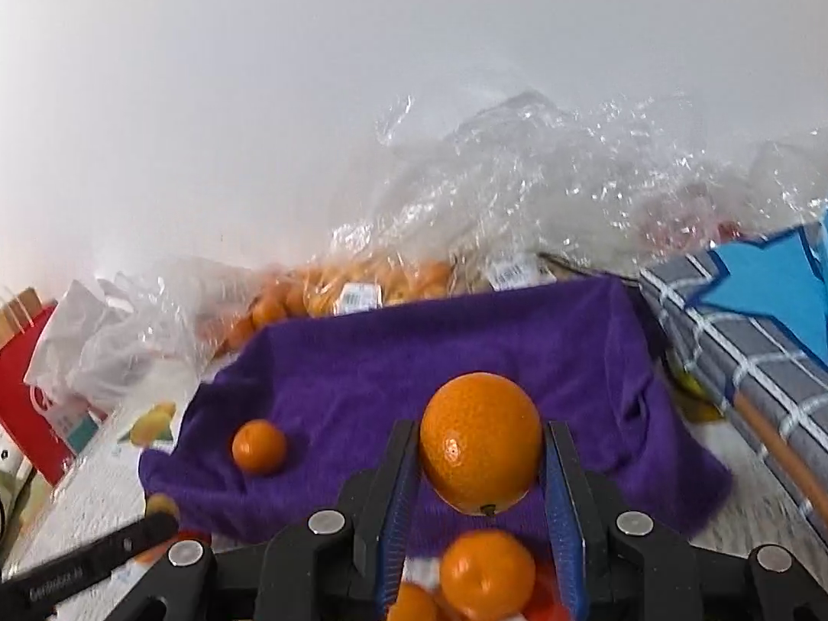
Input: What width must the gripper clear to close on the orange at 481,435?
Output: approx. 2.9 cm
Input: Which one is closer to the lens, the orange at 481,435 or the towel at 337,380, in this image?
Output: the orange
